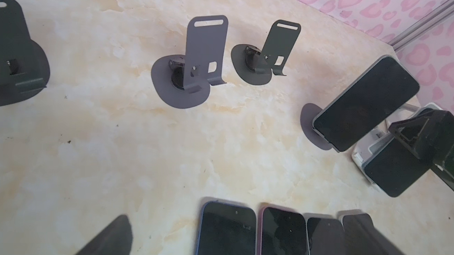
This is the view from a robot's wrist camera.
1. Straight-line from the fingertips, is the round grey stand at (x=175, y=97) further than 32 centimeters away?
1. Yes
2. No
2
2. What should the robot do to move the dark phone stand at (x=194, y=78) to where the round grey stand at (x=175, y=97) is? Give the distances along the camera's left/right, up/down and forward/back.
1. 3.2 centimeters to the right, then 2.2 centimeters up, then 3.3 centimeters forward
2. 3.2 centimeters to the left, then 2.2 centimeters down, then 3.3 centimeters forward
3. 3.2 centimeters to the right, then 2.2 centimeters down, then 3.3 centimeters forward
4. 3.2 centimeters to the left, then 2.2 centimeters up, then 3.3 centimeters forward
2
